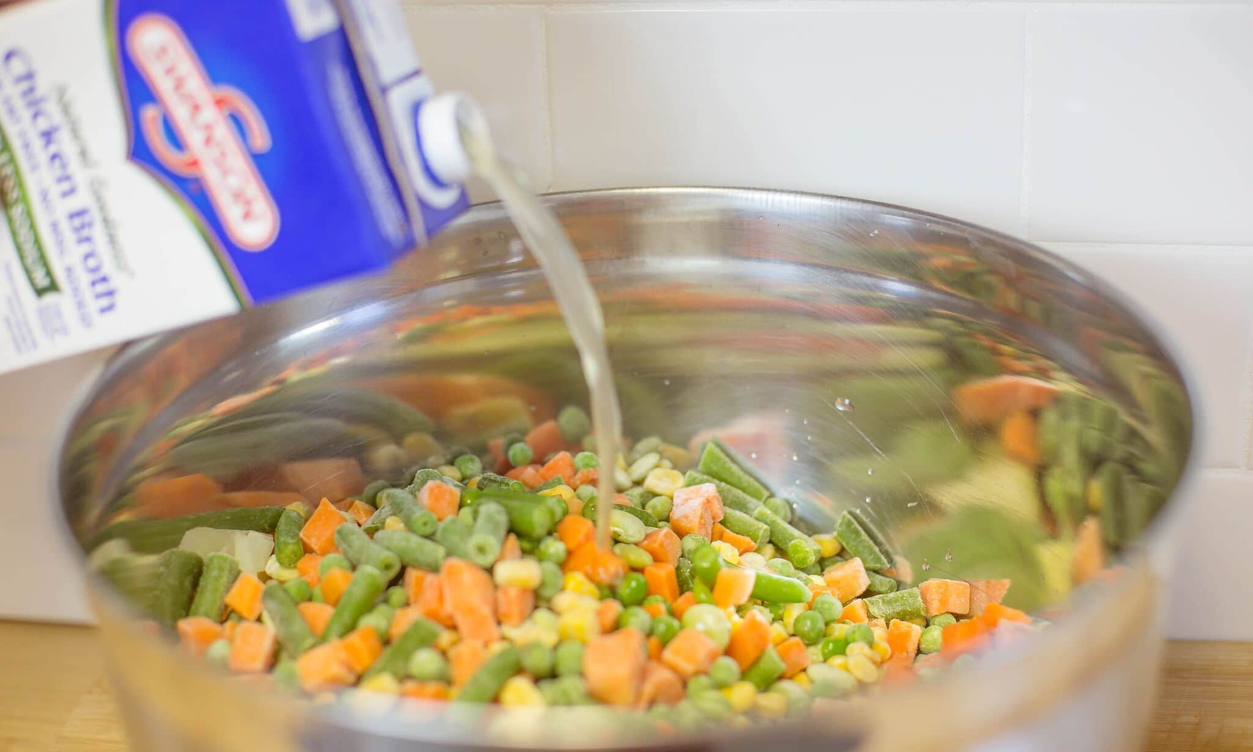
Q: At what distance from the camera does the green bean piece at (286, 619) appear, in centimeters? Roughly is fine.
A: Estimated at 53 cm.
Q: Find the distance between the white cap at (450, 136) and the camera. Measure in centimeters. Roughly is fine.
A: Somewhere near 45 cm.
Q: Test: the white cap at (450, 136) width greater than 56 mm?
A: No.
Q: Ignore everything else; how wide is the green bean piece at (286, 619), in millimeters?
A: That'd be about 10 mm.
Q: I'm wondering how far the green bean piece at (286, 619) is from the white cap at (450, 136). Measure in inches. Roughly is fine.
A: Around 7 in, point to point.
